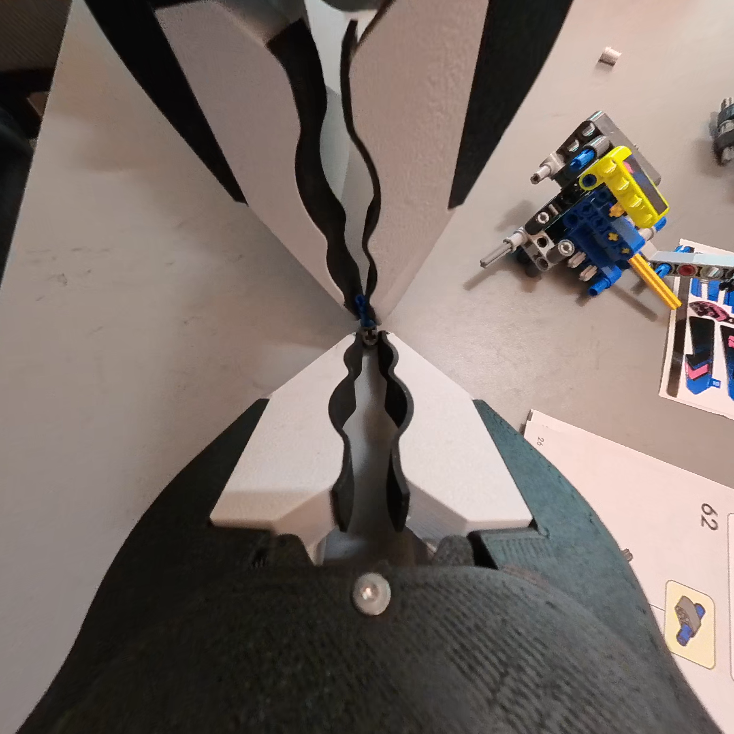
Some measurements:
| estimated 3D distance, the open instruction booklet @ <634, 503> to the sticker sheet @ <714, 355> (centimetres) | 7.9 |
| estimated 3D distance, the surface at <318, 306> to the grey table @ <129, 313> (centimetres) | 9.4 |
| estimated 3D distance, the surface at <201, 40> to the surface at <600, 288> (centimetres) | 16.4 |
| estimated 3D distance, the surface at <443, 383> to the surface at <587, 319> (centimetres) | 10.0 |
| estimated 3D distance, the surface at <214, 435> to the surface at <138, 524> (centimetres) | 8.7 |
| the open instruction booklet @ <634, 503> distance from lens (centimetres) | 12.9 |
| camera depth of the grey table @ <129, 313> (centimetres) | 16.4 |
